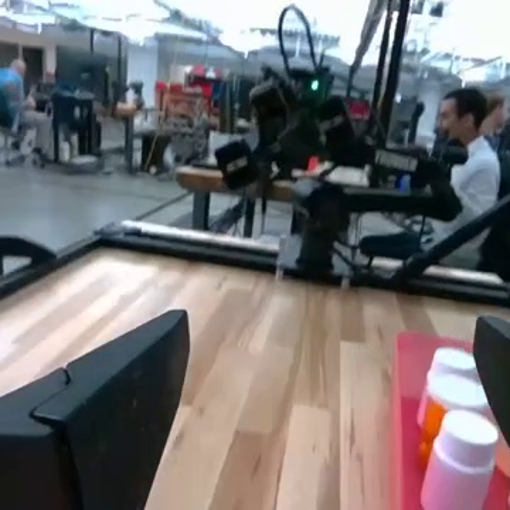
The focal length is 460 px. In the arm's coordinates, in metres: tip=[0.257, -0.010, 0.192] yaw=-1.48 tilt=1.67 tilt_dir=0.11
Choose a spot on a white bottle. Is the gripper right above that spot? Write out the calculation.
White bottle: at (459, 468)
Going straight down, the gripper lands: below the image
Offset right in the image ≈ 0.115 m
Offset up in the image ≈ 0.157 m
Image right, in the arm's axes = (cos(yaw), sin(yaw)) = (cos(-1.48), sin(-1.48)) = (0.091, -0.996)
Image up, in the arm's axes = (-sin(yaw), cos(yaw)) = (0.996, 0.091)
Move = offset right × image right + offset up × image up = 0.115 × (0.091, -0.996) + 0.157 × (0.996, 0.091) = (0.167, -0.100) m
New position = tip + move = (0.257, -0.010) + (0.167, -0.100) = (0.424, -0.110) m
Length of the move = √(0.167² + (-0.100)²) = 0.195 m
Lined up (within 0.02 m)? 0.195 ≥ 0.02, so no
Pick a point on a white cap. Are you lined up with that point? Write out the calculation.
White cap: at (469, 434)
Going straight down, the gripper lands: below the image
Offset right in the image ≈ 0.119 m
Offset up in the image ≈ 0.163 m
Image right, in the arm's axes = (cos(yaw), sin(yaw)) = (cos(-1.48), sin(-1.48)) = (0.091, -0.996)
Image up, in the arm's axes = (-sin(yaw), cos(yaw)) = (0.996, 0.091)
Move = offset right × image right + offset up × image up = 0.119 × (0.091, -0.996) + 0.163 × (0.996, 0.091) = (0.173, -0.104) m
New position = tip + move = (0.257, -0.010) + (0.173, -0.104) = (0.430, -0.114) m
Length of the move = √(0.173² + (-0.104)²) = 0.202 m
Lined up (within 0.02 m)? 0.202 ≥ 0.02, so no
